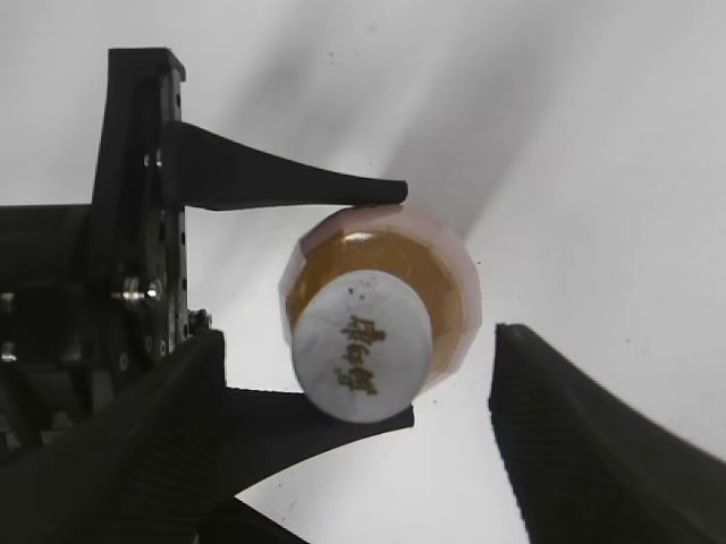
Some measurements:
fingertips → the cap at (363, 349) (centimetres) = 0.8
